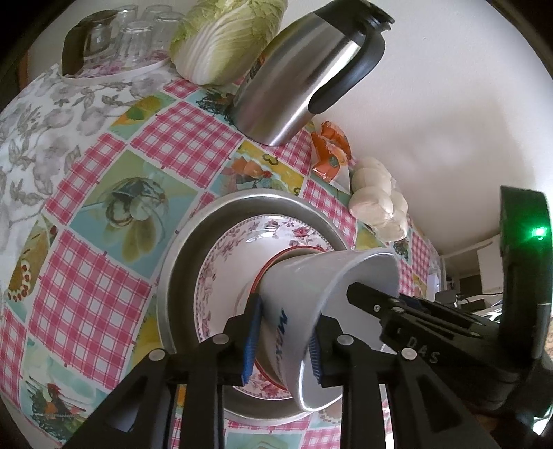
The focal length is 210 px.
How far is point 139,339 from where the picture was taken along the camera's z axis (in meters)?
0.15

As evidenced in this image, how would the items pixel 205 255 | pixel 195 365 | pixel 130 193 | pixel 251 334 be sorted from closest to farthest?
pixel 195 365
pixel 251 334
pixel 205 255
pixel 130 193

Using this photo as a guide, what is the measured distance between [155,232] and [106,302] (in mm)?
91

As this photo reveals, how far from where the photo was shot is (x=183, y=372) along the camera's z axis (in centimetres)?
6.0

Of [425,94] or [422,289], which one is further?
[422,289]

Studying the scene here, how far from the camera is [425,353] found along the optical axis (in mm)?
67

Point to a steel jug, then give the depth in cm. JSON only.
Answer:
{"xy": [304, 76], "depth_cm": 20.5}

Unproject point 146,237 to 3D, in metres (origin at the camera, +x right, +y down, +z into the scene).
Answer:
(-0.138, -0.006, 0.187)

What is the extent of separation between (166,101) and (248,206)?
0.767 feet

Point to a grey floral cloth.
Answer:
(31,138)

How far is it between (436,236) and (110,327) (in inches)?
35.28

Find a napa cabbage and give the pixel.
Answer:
[228, 38]

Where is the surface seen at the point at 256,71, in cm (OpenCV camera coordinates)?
(-3.1, -23.3, 21.7)

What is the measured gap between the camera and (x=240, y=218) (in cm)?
18.5

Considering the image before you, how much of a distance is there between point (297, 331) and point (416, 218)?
692 millimetres

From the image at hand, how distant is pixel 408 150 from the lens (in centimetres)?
42.1

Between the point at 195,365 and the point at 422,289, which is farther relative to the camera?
the point at 422,289

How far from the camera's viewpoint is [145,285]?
0.17m

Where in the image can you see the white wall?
[449,104]

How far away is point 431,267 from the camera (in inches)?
22.17

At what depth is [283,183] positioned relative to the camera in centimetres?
30.4
